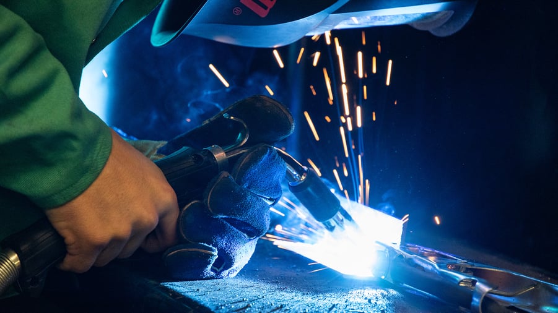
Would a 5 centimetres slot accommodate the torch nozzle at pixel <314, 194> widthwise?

yes

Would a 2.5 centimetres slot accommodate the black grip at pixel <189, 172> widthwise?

no

